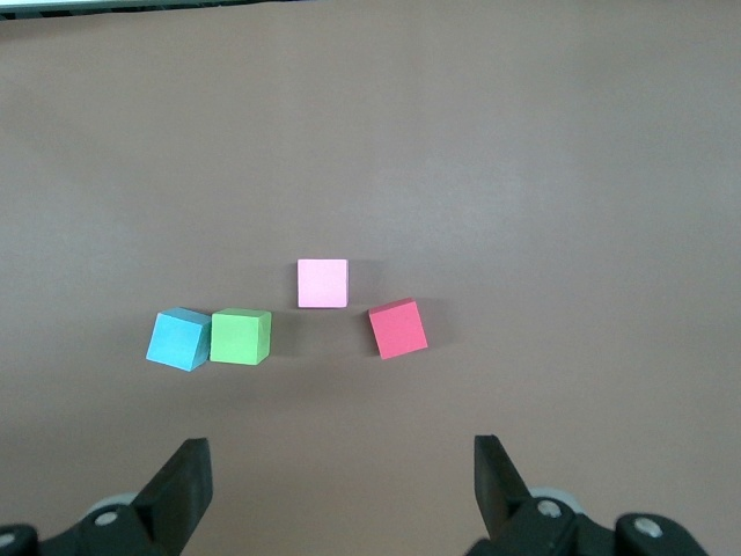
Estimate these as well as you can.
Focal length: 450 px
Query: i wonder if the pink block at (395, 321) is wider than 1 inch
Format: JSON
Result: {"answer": true}
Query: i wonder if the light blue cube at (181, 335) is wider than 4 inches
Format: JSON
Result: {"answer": false}
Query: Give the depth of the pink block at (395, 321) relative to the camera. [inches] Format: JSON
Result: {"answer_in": 21.9}
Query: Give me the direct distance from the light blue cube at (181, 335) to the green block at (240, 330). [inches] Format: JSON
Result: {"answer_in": 3.0}
